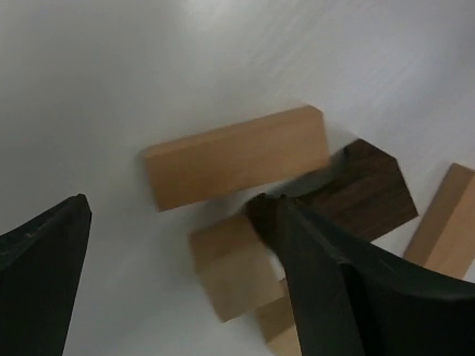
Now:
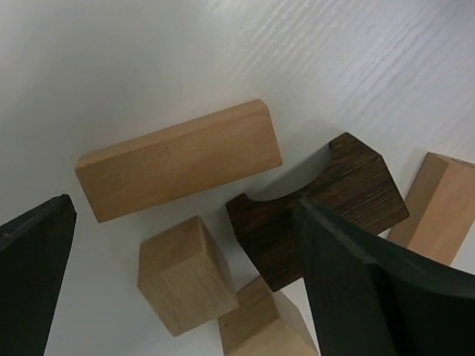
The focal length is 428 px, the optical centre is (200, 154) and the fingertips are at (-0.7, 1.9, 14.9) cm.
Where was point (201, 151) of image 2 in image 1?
[262, 148]
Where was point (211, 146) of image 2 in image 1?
[272, 144]
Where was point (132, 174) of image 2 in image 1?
[198, 166]
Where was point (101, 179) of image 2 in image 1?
[169, 169]
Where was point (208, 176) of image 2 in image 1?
[266, 172]
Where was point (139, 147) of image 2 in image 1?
[209, 140]
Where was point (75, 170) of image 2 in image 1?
[142, 160]
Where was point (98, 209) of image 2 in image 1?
[162, 198]
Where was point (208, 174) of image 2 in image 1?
[266, 170]
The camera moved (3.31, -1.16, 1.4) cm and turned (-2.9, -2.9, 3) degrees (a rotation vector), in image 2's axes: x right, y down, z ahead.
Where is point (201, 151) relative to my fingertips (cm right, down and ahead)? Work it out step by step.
Match in image 1: (262, 148)
Lens distortion: small
Corrected for the turn = (262, 148) rotated by (2.9, 2.9, -3) degrees = (283, 122)
Parallax in x = 283 - 201 = 82 px
Pixels from centre = 283 - 200 = 83 px
Depth = (focal length × move right - pixels from centre × move ahead) / parallax = (428 × 3.31 - 83 × 1.4) / 82 = (1416.68 - 116.2) / 82 = 1300.48 / 82 = 15.9 cm
Right of the camera = (x - centre x) × depth / focal length = (201 - 200) × 15.9 / 428 = 0.0 cm
Down from the camera = (y - centre y) × depth / focal length = (151 - 154) × 15.9 / 428 = -0.1 cm
Offset = (right, down, depth) - fingertips = (0.0, -0.1, 15.9) - (-0.7, 1.9, 14.9) = (0.7, -2.0, 1.0) cm
Between the fingers? no
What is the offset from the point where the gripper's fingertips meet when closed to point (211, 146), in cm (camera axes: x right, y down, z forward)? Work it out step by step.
Match in image 1: (272, 144)
Lens distortion: small
Corrected for the turn = (272, 144) rotated by (2.9, 2.9, -3) degrees = (294, 118)
Parallax in x = 294 - 211 = 83 px
Pixels from centre = 294 - 200 = 94 px
Depth = (focal length × move right - pixels from centre × move ahead) / parallax = (428 × 3.31 - 94 × 1.4) / 83 = (1416.68 - 131.6) / 83 = 1285.08 / 83 = 15.5 cm
Right of the camera = (x - centre x) × depth / focal length = (211 - 200) × 15.5 / 428 = 0.4 cm
Down from the camera = (y - centre y) × depth / focal length = (146 - 154) × 15.5 / 428 = -0.3 cm
Offset = (right, down, depth) - fingertips = (0.4, -0.3, 15.5) - (-0.7, 1.9, 14.9) = (1.1, -2.2, 0.6) cm
Between the fingers? no
